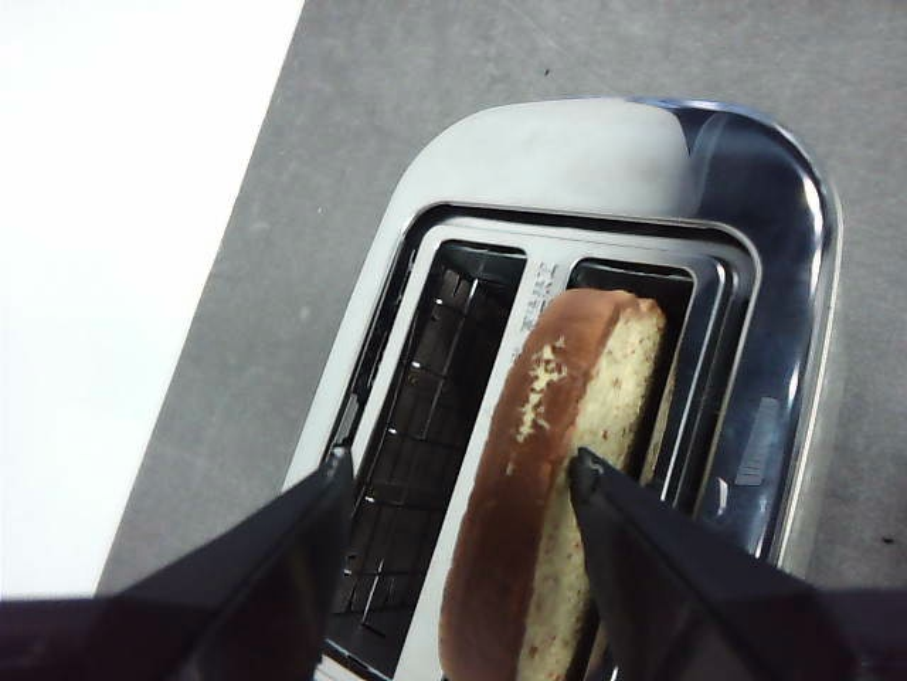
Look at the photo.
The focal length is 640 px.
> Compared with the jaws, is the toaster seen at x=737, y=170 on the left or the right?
Right, no doubt.
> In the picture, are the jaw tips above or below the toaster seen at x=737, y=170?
In the picture, the jaw tips are below the toaster seen at x=737, y=170.
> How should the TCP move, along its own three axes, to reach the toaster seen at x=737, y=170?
Go 7.7 cm right, 5.2 cm up and 8.4 cm forward.
